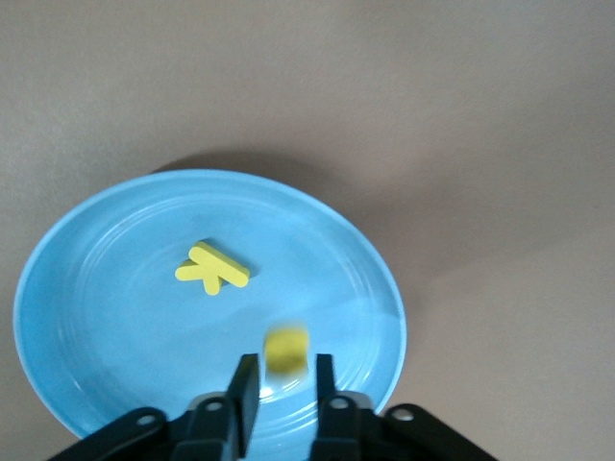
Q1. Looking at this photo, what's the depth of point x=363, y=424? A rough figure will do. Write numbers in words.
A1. One hundred thirteen millimetres

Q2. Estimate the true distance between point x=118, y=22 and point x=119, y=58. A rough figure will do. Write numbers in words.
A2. Fourteen millimetres

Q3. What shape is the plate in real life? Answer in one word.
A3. Round

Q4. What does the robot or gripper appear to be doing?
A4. It seems to be picking up or dropping a small yellow object over a plate.

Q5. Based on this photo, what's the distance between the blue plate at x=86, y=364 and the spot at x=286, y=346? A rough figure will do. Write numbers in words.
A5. One hundred twenty-nine millimetres

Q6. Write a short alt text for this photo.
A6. Black gripper above a blue plate with yellow pieces

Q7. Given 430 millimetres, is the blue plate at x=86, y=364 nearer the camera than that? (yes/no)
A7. Yes

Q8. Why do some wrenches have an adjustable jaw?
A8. An adjustable jaw lets one wrench fit nuts and bolts of different sizes.

